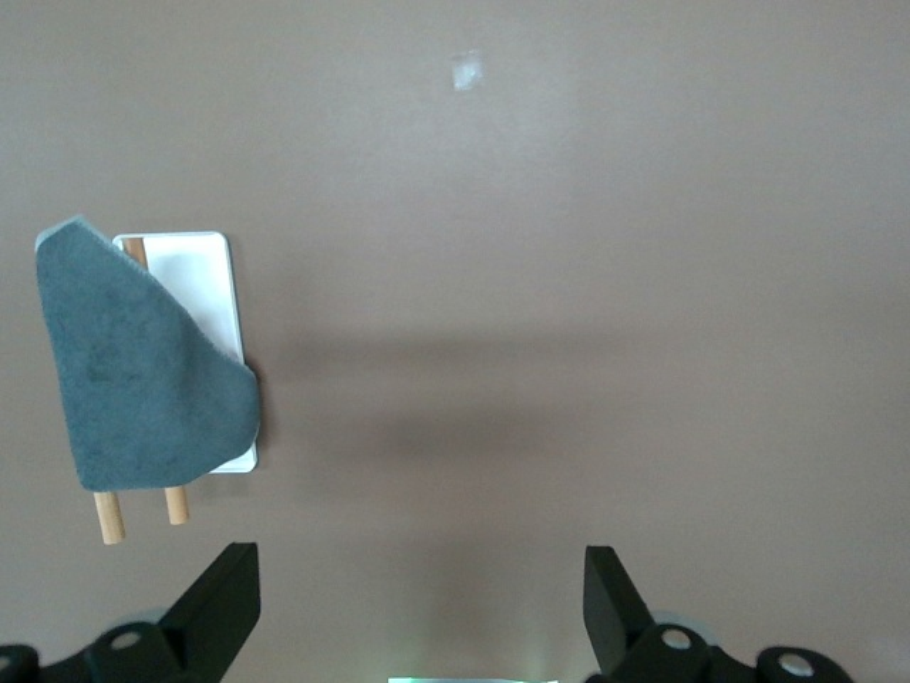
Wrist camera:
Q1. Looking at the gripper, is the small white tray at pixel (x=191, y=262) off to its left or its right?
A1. Left.

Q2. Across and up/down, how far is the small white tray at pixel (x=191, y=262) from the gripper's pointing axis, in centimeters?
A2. Left: 24.0 cm; up: 11.1 cm.

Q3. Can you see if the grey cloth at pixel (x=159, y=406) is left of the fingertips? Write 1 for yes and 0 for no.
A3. 1

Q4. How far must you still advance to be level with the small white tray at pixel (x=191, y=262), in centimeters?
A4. Around 35.6 cm.

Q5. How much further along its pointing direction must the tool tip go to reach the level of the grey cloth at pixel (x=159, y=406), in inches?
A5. Around 10.1 in.

